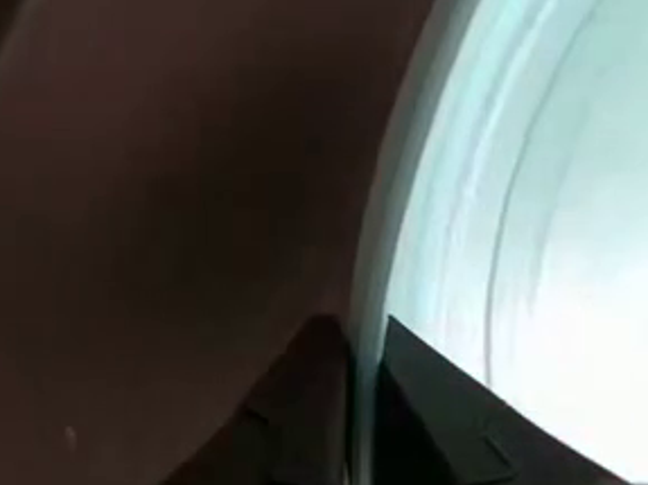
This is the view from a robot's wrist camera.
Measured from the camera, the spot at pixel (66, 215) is 22.9 cm away.
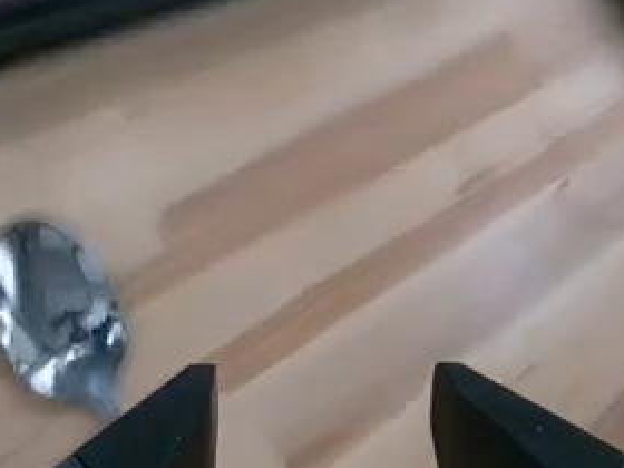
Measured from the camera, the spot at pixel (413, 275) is 31.6 cm away.
